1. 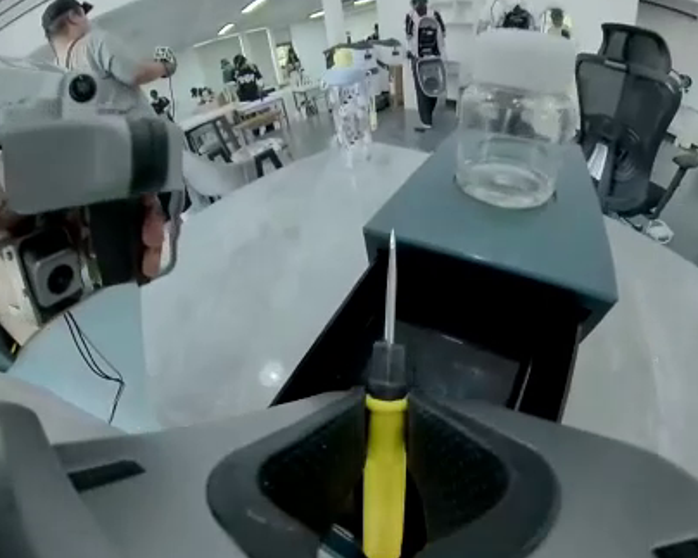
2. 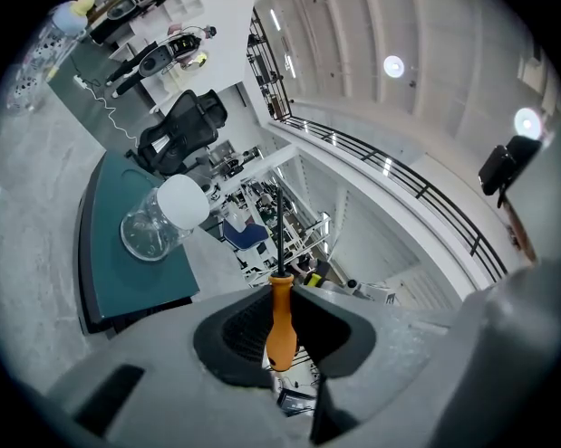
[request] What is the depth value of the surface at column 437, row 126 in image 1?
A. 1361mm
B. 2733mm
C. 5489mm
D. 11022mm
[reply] B. 2733mm
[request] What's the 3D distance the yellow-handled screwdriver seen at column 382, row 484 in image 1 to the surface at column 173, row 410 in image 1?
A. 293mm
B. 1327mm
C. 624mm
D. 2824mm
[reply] A. 293mm
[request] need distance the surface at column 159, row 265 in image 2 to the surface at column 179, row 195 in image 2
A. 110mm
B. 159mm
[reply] A. 110mm
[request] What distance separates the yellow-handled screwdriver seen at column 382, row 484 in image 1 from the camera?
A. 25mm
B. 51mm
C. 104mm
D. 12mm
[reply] C. 104mm
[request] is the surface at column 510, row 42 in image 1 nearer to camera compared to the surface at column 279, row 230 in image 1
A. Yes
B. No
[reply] A. Yes
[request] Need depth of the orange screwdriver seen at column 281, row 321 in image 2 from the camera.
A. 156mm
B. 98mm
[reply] B. 98mm
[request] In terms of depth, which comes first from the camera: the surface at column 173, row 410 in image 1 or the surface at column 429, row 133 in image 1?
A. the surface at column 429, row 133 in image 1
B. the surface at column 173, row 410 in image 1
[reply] B. the surface at column 173, row 410 in image 1
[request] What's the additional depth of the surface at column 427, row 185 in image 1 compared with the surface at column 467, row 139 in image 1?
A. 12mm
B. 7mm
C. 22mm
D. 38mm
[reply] D. 38mm
